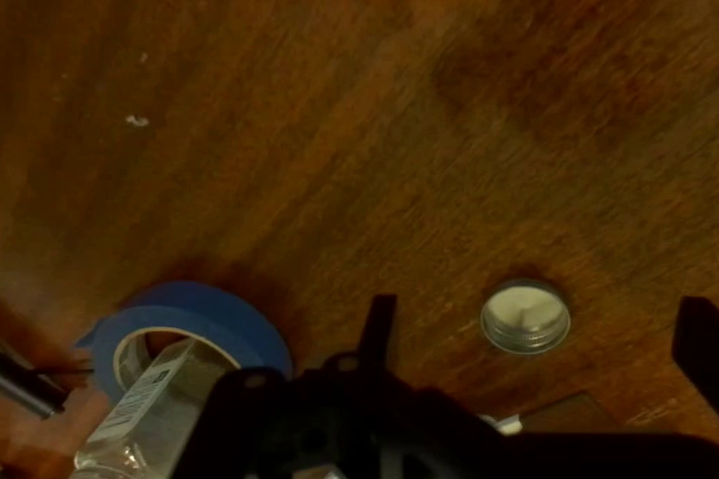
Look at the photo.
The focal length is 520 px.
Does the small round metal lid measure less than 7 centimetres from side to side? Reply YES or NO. YES
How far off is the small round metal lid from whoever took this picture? The small round metal lid has a depth from the camera of 26.9 centimetres.
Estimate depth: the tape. In camera coordinates, the tape has a depth of 27.4 centimetres.
